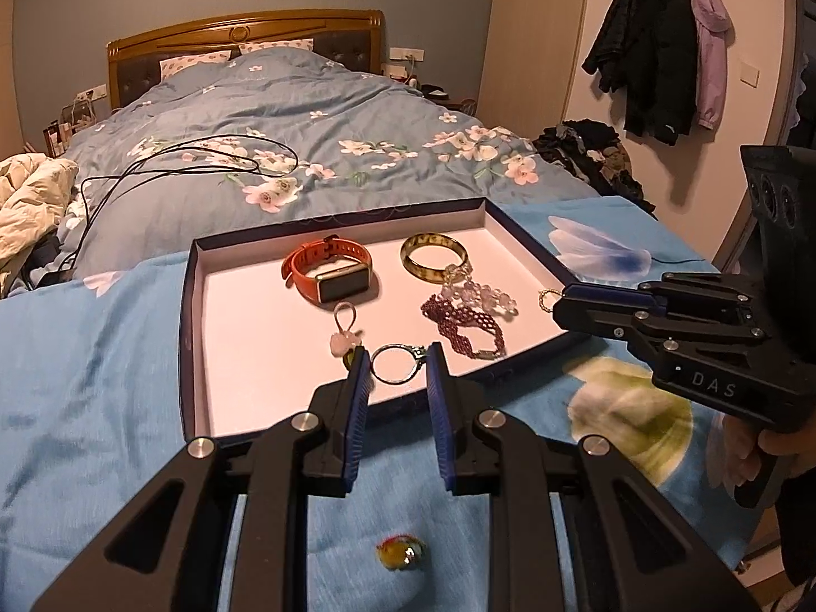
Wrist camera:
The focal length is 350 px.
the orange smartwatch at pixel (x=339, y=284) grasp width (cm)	6.8
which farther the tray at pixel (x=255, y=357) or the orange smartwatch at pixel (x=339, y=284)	orange smartwatch
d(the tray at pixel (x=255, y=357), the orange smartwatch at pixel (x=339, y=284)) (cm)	8.3
